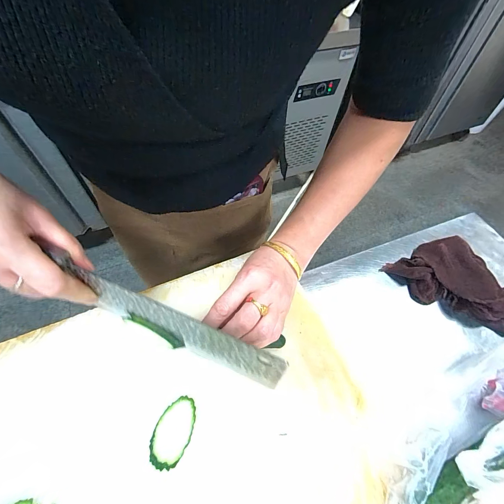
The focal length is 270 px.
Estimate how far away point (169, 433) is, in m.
0.250
